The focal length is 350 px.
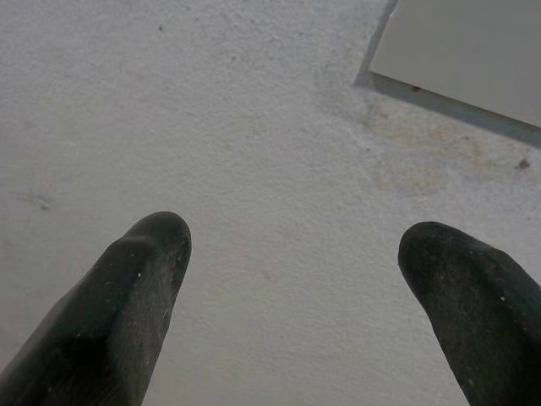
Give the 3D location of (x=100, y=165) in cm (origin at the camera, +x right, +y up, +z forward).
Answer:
(-11.8, 2.5, 23.4)

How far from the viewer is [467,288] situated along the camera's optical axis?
0.238 feet

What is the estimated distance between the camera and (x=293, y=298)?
245 mm

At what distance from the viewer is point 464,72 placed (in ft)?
0.513

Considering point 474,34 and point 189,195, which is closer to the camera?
point 474,34

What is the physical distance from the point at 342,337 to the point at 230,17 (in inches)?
8.62

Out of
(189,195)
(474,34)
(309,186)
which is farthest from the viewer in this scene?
(189,195)

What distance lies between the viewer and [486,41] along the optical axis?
0.149 m

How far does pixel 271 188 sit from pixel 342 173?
4.4 cm

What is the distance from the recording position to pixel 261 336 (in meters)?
0.270

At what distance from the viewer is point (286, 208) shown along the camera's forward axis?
0.702 ft

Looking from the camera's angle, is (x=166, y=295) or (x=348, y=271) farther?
(x=348, y=271)

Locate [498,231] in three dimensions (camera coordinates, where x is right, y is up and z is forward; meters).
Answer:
(0.124, -0.016, 0.188)

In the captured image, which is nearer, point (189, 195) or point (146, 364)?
point (146, 364)

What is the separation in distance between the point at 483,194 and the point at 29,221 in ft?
1.058

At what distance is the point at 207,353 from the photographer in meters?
0.296

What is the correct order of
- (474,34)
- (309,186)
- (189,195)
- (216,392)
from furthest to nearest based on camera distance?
(216,392), (189,195), (309,186), (474,34)

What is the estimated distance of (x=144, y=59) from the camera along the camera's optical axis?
193 mm

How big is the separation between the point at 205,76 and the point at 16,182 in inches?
7.10

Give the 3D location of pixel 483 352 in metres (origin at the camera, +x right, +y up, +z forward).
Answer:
(0.042, -0.030, 0.068)

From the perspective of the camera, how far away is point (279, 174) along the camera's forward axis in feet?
0.672

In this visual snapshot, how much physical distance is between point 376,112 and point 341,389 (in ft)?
0.721

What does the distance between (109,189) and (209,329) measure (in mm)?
135
